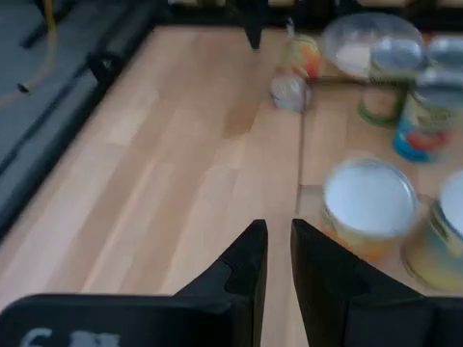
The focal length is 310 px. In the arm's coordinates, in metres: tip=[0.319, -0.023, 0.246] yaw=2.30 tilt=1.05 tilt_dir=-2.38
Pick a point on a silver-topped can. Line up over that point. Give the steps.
Silver-topped can: pixel (397, 54)
Going straight down, the gripper lands: below the image
Error right in the image: about 0.178 m
Error up in the image: about 0.327 m
Image right, in the arm's axes = (cos(yaw), sin(yaw)) = (cos(2.30), sin(2.30)) = (-0.666, 0.746)
Image up, in the arm's axes = (-sin(yaw), cos(yaw)) = (-0.746, -0.666)
Move = error right * image right + error up * image up = 0.178 * (-0.666, 0.746) + 0.327 * (-0.746, -0.666) = (-0.362, -0.085) m
Goal = tip + move = (0.319, -0.023) + (-0.362, -0.085) = (-0.043, -0.108) m
Distance to move = sqrt((-0.362)^2 + (-0.085)^2) = 0.372 m
Lined up before the move (within 0.02 m)? 0.372 >= 0.02, so no
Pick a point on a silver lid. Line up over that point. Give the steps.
Silver lid: pixel (455, 53)
Going straight down, the gripper lands: below the image
Error right in the image: about 0.248 m
Error up in the image: about 0.317 m
Image right, in the arm's axes = (cos(yaw), sin(yaw)) = (cos(2.30), sin(2.30)) = (-0.666, 0.746)
Image up, in the arm's axes = (-sin(yaw), cos(yaw)) = (-0.746, -0.666)
Move = error right * image right + error up * image up = 0.248 * (-0.666, 0.746) + 0.317 * (-0.746, -0.666) = (-0.402, -0.026) m
Goal = tip + move = (0.319, -0.023) + (-0.402, -0.026) = (-0.083, -0.049) m
Distance to move = sqrt((-0.402)^2 + (-0.026)^2) = 0.403 m
Lined up before the move (within 0.02 m)? 0.403 >= 0.02, so no
